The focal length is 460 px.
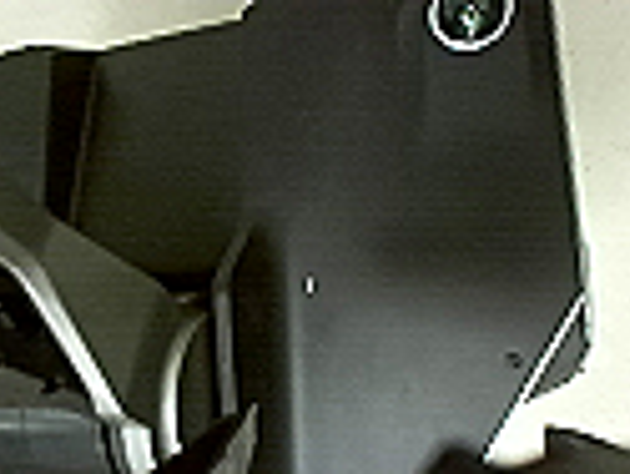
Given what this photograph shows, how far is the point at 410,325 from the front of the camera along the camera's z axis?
0.30 m

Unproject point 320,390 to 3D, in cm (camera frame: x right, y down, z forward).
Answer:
(0.4, 10.4, 30.8)

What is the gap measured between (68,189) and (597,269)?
574 millimetres

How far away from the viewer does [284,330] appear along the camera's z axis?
31.4cm

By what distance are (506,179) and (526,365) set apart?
0.12 meters

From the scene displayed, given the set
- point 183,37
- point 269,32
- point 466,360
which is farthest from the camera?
point 183,37

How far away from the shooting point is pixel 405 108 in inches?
12.41

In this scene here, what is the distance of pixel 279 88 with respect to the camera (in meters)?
0.34

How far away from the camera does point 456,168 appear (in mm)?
304

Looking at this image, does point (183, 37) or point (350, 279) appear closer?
point (350, 279)

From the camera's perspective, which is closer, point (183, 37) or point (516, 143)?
point (516, 143)

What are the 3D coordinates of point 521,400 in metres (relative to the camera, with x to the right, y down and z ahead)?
(0.128, 0.102, 0.278)

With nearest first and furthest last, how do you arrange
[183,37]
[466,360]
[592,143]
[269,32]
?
1. [466,360]
2. [269,32]
3. [183,37]
4. [592,143]

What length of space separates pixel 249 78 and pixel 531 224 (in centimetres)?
22.6

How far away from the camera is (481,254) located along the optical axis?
11.63 inches

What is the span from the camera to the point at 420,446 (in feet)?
0.96

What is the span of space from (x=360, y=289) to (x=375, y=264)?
0.066 feet

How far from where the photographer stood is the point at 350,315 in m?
0.31

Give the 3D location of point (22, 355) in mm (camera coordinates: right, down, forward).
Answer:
(-140, 57, 221)

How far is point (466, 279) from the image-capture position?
0.30 metres

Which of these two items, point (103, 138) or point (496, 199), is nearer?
point (496, 199)

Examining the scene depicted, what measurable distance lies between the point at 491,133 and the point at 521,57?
54 millimetres

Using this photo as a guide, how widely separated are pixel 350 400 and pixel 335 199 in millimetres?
138
